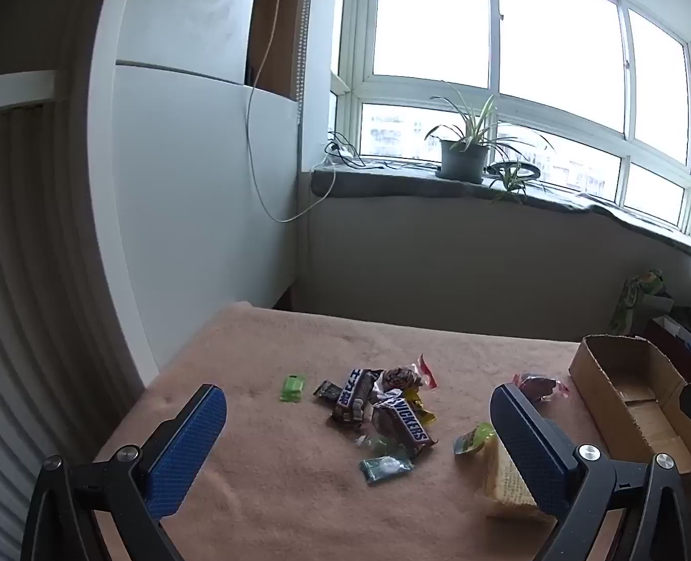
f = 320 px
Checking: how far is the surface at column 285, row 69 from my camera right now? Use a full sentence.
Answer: The distance between the lens and the surface at column 285, row 69 is 685 millimeters.
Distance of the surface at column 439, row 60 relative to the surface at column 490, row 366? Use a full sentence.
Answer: The surface at column 490, row 366 and the surface at column 439, row 60 sit about 1517 millimeters from each other.
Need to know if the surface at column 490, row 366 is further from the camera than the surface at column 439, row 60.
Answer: no
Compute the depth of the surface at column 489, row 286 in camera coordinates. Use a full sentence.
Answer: The z-distance from the camera to the surface at column 489, row 286 is 856 millimeters.
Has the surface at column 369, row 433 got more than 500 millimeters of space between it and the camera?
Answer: no
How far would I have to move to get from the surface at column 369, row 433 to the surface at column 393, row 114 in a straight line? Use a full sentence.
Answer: The distance of the surface at column 369, row 433 from the surface at column 393, row 114 is about 1520 millimeters.
